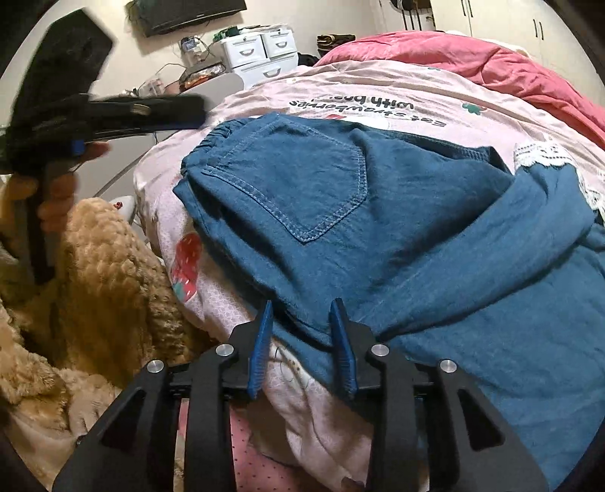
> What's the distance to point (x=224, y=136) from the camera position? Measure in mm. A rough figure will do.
194 millimeters
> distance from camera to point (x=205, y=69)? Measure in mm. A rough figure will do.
952 millimeters
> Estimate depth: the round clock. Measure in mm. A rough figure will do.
round clock not visible
